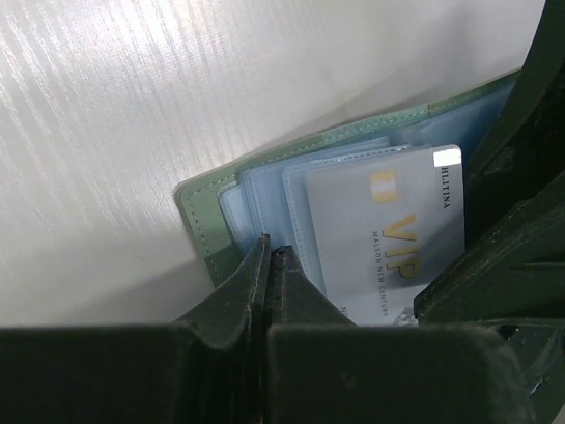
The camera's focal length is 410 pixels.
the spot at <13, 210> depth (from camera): 11.3 cm
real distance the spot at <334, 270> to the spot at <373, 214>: 2.5 cm
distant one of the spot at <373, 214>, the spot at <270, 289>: the spot at <373, 214>
